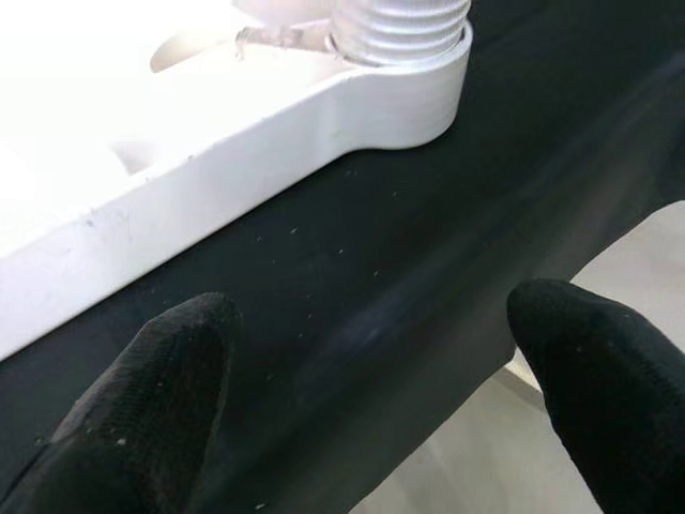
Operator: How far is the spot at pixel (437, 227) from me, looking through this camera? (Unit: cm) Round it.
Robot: About 17cm.
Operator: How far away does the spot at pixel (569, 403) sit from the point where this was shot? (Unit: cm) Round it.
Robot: It's roughly 8cm from the lens.
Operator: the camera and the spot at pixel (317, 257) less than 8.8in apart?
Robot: yes
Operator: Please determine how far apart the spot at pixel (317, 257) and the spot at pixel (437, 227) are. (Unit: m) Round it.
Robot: Roughly 0.05m.
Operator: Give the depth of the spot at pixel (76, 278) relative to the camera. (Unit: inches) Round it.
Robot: Approximately 6in.
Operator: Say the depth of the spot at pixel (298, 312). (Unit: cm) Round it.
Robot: Depth: 16cm.
